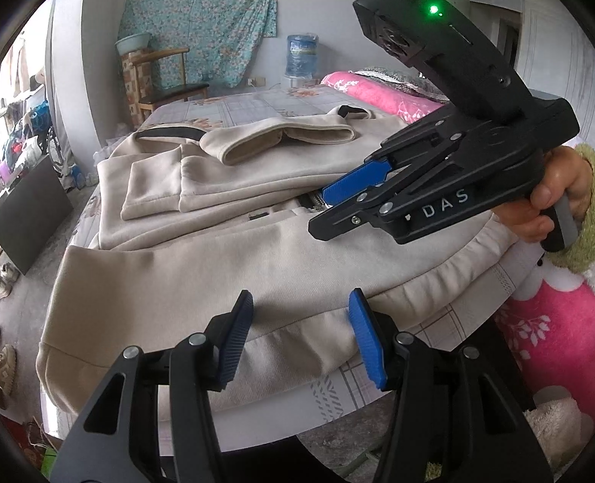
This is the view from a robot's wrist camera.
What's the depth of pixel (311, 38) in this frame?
Approximately 51.4 in
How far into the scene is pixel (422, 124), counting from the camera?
Approximately 5.3 in
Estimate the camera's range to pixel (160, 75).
Approximately 50.9 in
